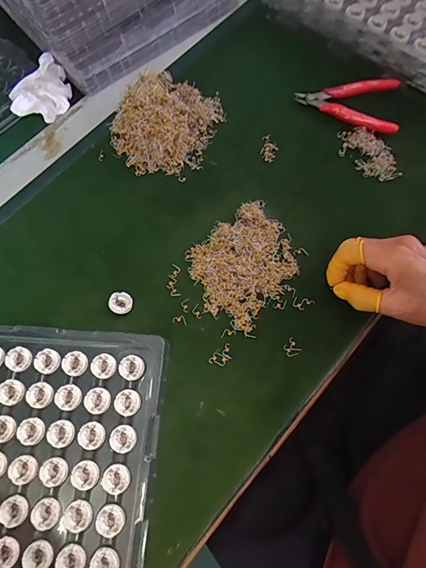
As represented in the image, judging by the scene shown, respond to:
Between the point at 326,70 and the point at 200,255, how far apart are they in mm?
364

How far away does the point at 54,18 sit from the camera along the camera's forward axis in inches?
15.82

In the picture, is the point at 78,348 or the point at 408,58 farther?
the point at 408,58

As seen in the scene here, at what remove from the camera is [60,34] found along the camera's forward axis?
417 mm

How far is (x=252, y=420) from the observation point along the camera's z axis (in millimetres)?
347

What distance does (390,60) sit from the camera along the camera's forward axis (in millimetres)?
452

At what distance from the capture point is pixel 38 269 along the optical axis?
40.6cm

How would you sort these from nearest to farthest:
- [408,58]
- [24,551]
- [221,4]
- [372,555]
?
[24,551] → [372,555] → [408,58] → [221,4]

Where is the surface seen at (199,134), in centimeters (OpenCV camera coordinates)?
(-1.7, -18.2, 45.5)

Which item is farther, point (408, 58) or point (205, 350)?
point (408, 58)

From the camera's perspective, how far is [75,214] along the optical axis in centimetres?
41.9

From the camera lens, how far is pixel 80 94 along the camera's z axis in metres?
0.497

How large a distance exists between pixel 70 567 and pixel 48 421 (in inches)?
4.58

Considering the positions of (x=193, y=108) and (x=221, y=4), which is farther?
(x=221, y=4)

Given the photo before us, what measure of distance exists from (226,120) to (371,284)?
0.260 meters

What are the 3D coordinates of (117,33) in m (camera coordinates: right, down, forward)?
(-0.116, -0.305, 0.458)

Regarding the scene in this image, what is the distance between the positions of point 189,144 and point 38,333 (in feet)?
0.870

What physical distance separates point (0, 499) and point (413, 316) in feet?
1.280

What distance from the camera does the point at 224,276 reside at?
1.251ft

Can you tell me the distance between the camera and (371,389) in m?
0.589

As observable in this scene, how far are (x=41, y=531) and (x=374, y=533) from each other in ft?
0.994

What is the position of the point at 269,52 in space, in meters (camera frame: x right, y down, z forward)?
(0.084, -0.343, 0.557)

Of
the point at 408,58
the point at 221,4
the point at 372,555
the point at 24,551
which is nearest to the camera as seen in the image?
the point at 24,551
